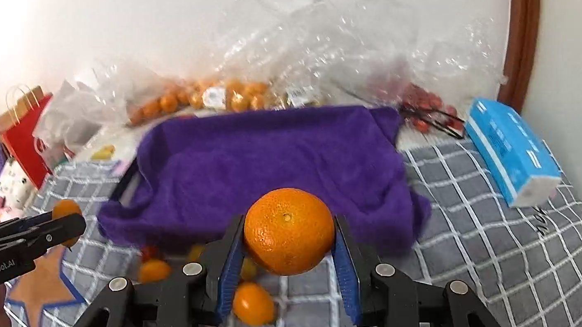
What is the depth value of the orange at (289, 225)? Use millimeters.

101

What is the depth value of the purple towel at (205, 171)? Use millimeters.

319

Find the true width of the orange at (289, 225). Use millimeters.

39

